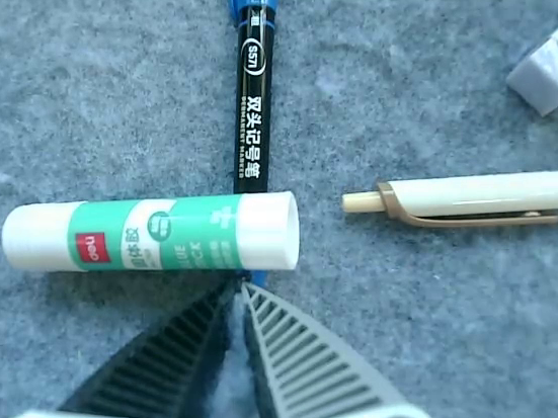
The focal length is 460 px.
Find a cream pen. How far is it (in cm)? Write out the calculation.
Position in the image: (473, 197)
Edges: (457, 177), (460, 226)
Apparent size = sqrt((460 - 457)^2 + (226 - 177)^2) = 49 px
Actual size: about 1.4 cm
Depth = focal length * actual size / apparent size = 460 * 1.4 / 49 = 13.1 cm
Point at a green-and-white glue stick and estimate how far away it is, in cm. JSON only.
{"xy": [150, 235], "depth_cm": 11.8}
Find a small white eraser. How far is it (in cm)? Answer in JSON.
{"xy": [546, 74], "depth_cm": 12.7}
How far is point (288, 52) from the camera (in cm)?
14.4
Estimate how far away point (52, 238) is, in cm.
12.4
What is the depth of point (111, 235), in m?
0.12
